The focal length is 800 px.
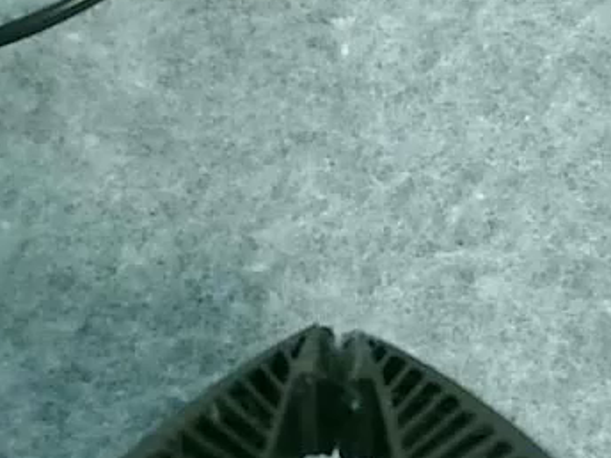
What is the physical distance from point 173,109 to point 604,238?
95 mm

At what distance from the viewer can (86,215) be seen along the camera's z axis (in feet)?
0.539

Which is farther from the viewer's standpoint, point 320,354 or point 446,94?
point 446,94

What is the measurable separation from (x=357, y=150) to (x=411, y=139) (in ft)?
0.039

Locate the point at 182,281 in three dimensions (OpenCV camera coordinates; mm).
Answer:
(-24, 10, 161)

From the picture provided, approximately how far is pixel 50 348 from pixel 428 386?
8.0cm

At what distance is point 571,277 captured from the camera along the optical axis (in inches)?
6.41

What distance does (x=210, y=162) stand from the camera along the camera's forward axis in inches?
6.59

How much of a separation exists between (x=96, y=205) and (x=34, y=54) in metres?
0.035

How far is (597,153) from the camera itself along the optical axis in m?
0.170

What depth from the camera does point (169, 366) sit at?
157 millimetres

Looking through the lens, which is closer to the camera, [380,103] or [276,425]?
[276,425]

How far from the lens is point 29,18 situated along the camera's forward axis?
0.546 feet

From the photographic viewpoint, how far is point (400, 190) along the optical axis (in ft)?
0.546

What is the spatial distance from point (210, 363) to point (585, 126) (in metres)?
0.094

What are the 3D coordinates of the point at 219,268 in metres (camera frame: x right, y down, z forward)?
(-0.017, 0.008, 0.162)

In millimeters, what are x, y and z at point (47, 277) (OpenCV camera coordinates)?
(-49, 9, 161)

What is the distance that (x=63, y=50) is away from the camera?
173 mm

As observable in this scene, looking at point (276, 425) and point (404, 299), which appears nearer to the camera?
point (276, 425)

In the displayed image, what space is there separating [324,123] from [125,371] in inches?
2.47

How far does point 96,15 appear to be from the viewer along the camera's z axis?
6.90 inches
